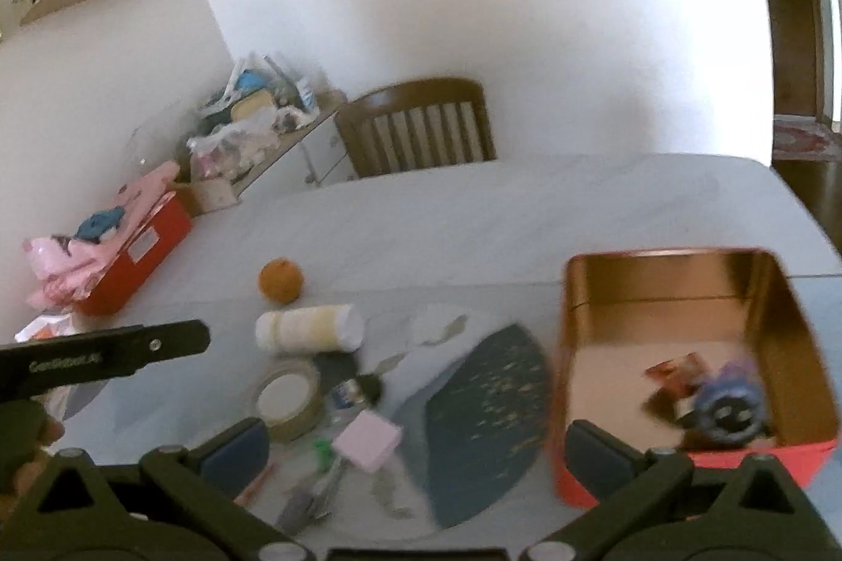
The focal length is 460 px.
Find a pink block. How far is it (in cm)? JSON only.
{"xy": [366, 438], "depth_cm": 34.0}
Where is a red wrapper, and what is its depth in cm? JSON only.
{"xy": [673, 373], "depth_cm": 27.3}
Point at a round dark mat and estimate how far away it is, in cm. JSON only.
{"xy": [483, 413], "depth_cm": 33.8}
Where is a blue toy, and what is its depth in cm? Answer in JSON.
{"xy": [728, 410], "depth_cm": 21.7}
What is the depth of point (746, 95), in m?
0.905
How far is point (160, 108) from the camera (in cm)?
100.6
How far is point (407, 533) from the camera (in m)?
0.281
